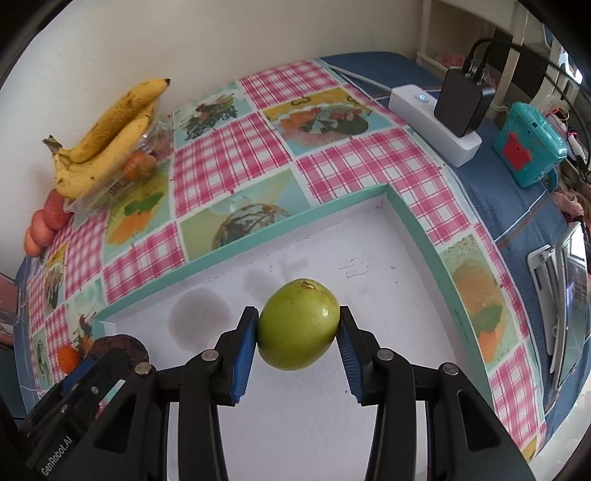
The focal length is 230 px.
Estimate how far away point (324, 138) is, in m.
0.202
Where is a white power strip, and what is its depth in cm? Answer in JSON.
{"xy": [411, 102], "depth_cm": 18.6}
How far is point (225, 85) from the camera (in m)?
0.287
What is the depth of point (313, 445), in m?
0.121
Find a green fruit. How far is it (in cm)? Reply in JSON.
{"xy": [298, 323], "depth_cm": 9.9}
